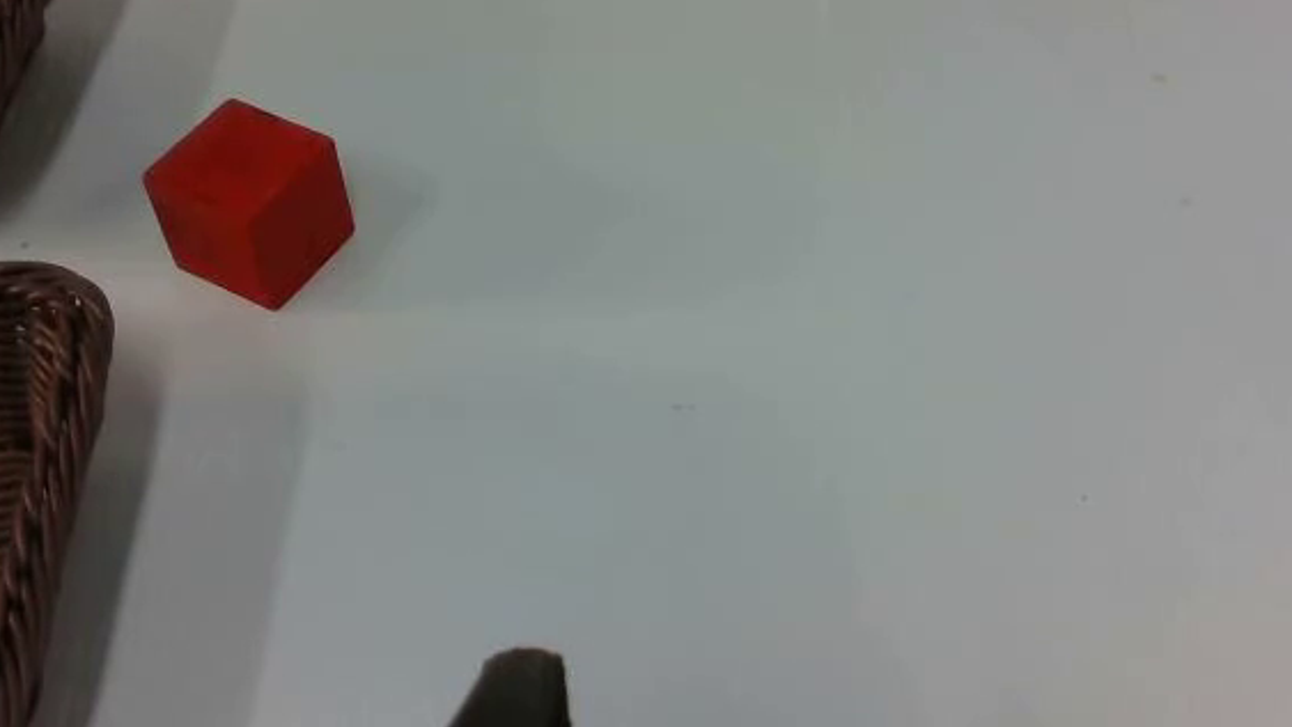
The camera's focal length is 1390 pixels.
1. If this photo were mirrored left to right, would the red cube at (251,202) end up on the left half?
no
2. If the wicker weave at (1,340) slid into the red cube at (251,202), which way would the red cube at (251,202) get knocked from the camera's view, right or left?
right
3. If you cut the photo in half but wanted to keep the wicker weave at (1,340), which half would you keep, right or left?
left
